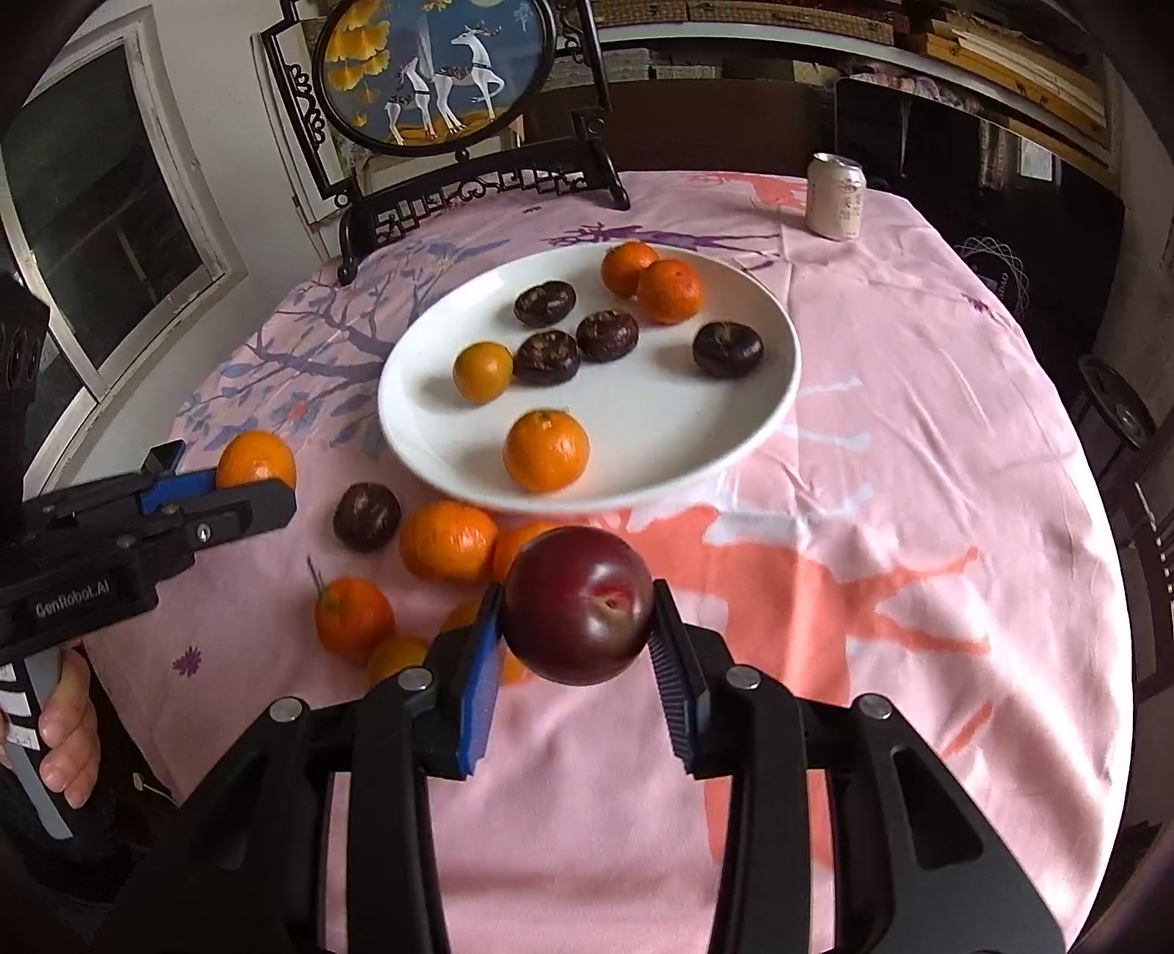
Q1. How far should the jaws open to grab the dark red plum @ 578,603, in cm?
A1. 3.5 centimetres.

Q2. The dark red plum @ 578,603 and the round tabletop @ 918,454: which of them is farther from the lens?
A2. The round tabletop.

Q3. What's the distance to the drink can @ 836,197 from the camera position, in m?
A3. 0.337 metres.

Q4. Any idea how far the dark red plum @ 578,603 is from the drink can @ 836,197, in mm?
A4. 473 millimetres.

